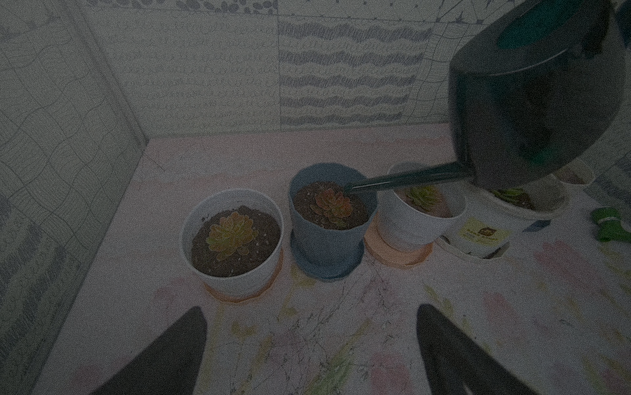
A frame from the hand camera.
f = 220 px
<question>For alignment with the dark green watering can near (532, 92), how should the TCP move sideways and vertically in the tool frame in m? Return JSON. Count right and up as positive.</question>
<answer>{"right_m": 0.175, "up_m": 0.075}</answer>
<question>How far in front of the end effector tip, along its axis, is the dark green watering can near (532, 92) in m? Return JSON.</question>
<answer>{"value_m": 0.127}</answer>
